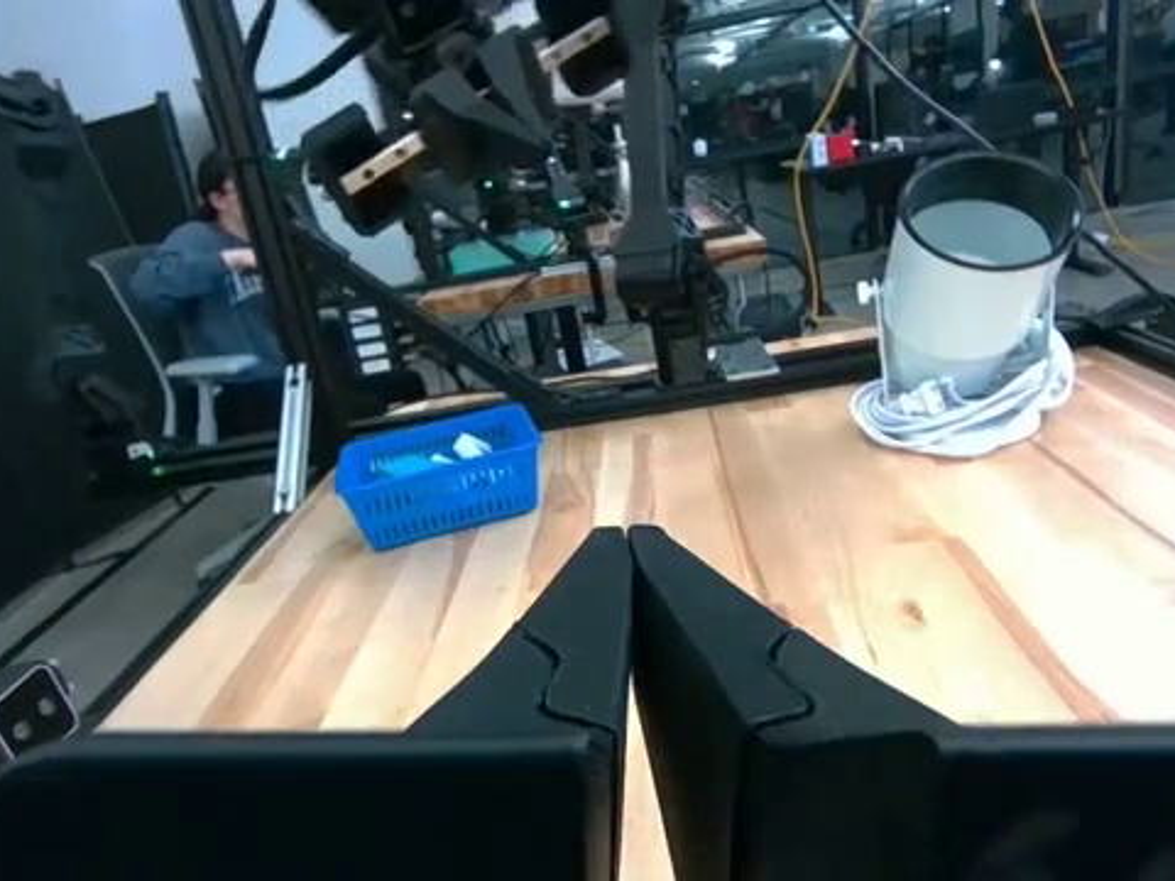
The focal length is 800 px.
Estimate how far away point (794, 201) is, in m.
4.616
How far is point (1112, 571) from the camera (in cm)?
40.5
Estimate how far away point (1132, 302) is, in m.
0.704
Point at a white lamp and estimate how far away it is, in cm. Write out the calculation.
Pixel: (975, 353)
Edge pixels: (958, 456), (977, 156)
Apparent size = √((977 − 958)² + (456 − 156)²) = 301 px
Physical size ≈ 20.8 cm
Distance = focal length × physical size / apparent size = 800 × 20.8 / 301 = 55.3 cm
